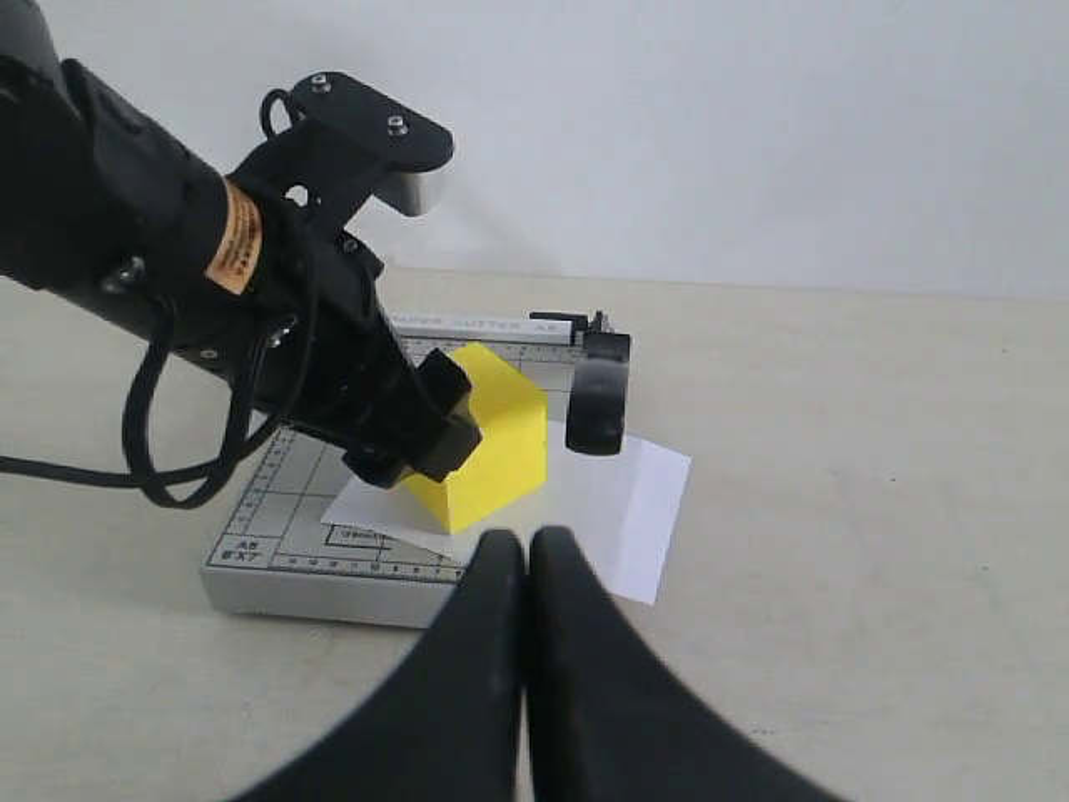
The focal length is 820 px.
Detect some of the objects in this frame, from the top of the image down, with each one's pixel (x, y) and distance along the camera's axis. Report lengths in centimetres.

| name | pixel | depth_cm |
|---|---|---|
| white paper sheet | [622, 510] | 43.3 |
| gray paper cutter | [274, 555] | 40.7 |

